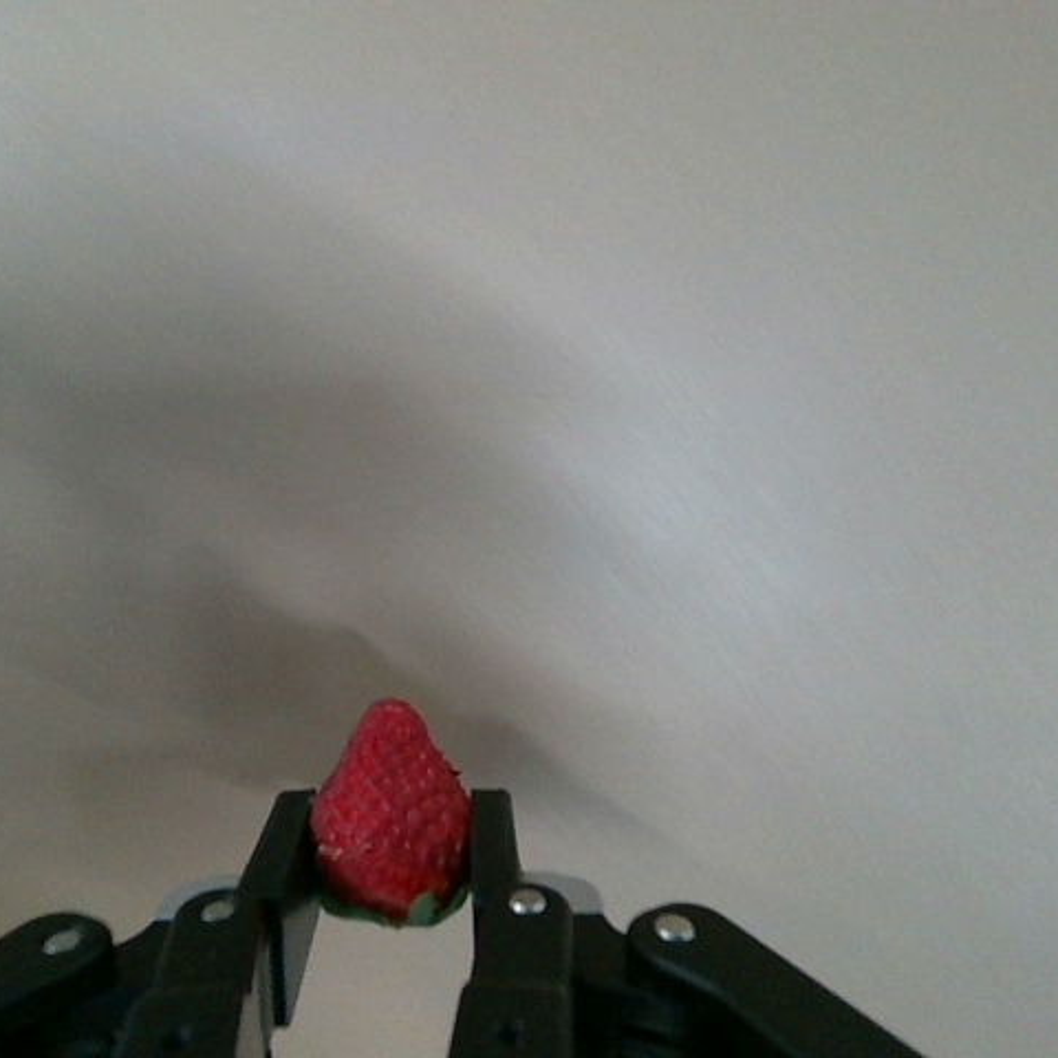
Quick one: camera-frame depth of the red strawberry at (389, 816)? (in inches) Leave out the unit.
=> 5.5
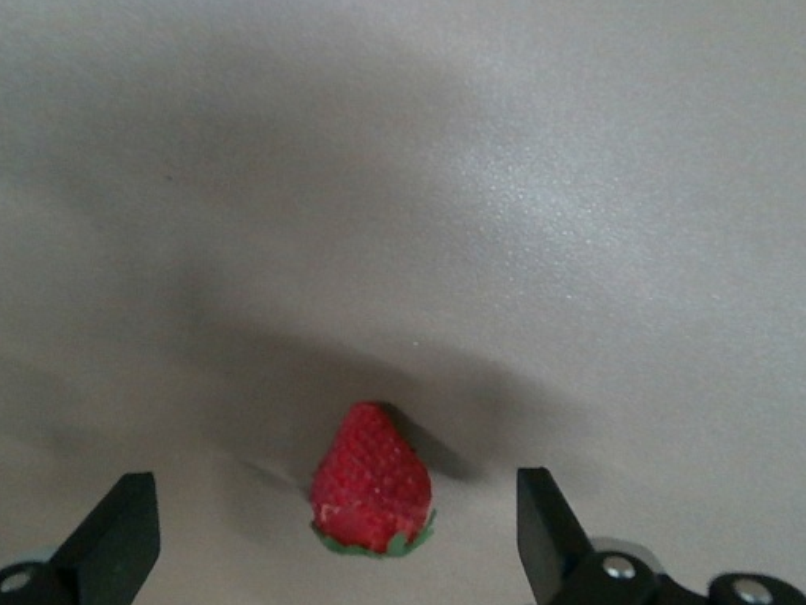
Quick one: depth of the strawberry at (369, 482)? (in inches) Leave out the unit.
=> 5.8
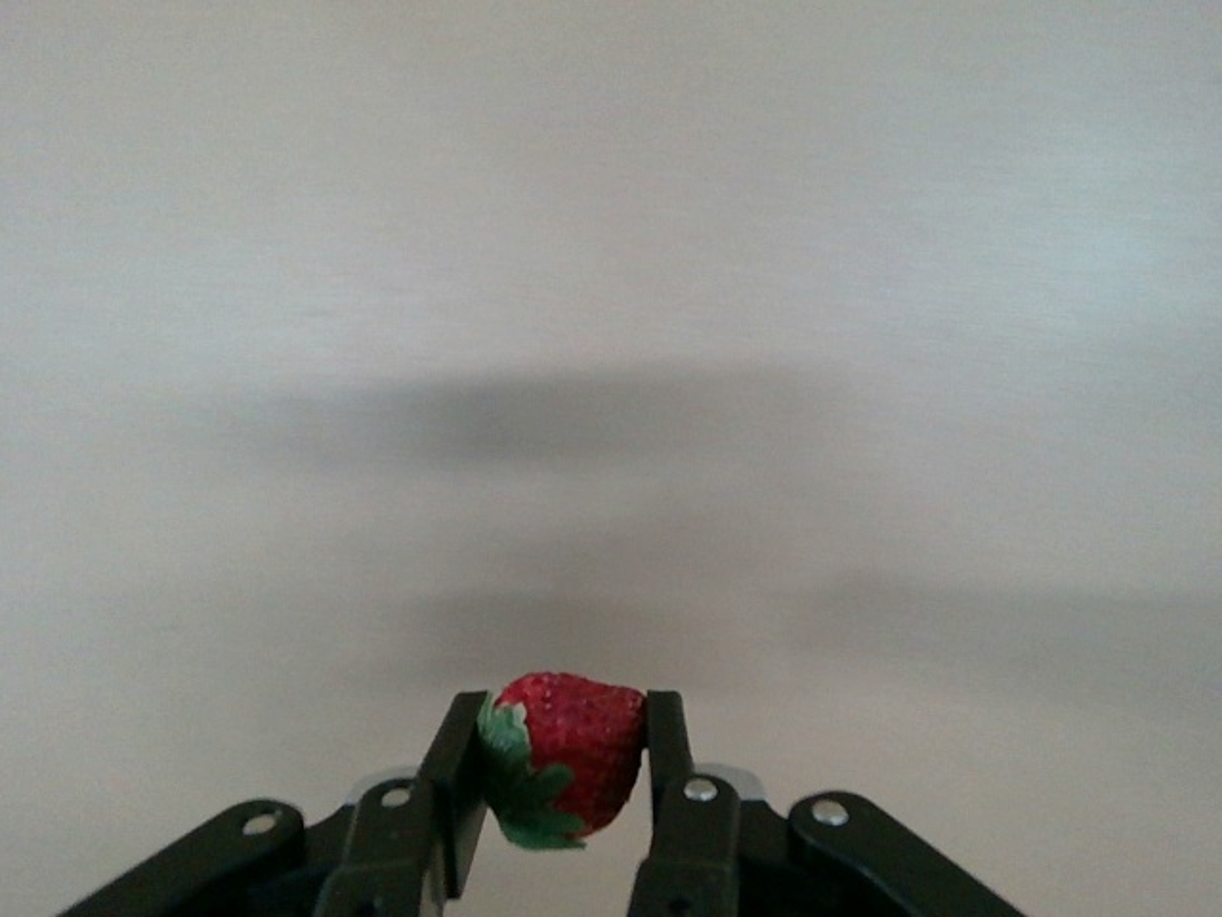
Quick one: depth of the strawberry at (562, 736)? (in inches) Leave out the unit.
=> 5.0
